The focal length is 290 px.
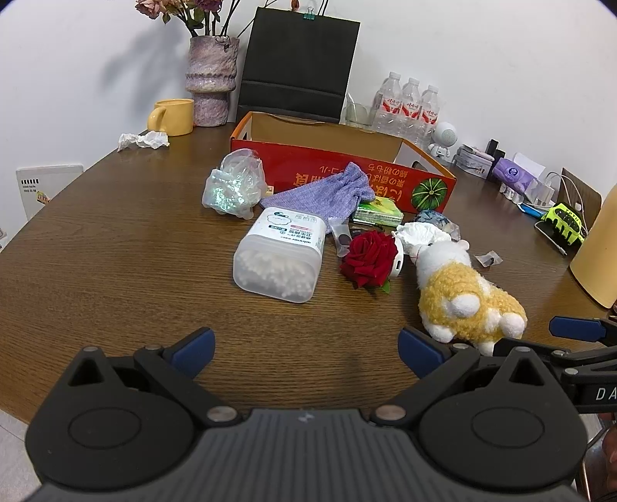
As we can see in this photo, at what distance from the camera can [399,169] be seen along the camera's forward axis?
1.209 ft

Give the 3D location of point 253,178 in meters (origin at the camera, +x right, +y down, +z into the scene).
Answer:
(-0.059, -0.089, 0.307)

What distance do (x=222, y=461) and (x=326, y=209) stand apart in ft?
1.043

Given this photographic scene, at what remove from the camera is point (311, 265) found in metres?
0.217

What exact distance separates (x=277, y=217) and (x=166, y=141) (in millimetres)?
393

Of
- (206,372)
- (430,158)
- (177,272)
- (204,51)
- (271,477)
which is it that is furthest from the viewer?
(204,51)

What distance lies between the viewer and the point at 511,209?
0.608 metres

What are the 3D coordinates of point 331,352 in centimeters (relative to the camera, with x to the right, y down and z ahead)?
(1.7, 6.7, 20.1)

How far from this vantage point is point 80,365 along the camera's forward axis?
0.067 metres

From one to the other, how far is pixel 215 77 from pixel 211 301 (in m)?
0.597

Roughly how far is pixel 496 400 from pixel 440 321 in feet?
0.526

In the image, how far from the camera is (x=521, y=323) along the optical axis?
0.596 ft

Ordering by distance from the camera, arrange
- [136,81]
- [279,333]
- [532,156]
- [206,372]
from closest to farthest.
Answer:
1. [206,372]
2. [279,333]
3. [136,81]
4. [532,156]

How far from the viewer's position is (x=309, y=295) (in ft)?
0.744

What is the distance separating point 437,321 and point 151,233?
11.22 inches

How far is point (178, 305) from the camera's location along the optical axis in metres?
0.208

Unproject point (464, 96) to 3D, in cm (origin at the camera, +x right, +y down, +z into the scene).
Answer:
(50.1, -51.9, 71.7)

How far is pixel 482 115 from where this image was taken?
750 mm

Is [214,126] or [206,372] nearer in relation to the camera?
[206,372]

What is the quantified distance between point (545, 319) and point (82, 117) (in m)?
1.230

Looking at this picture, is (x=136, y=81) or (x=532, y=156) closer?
(x=136, y=81)

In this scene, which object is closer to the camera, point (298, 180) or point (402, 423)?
point (402, 423)

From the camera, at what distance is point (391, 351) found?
210 mm
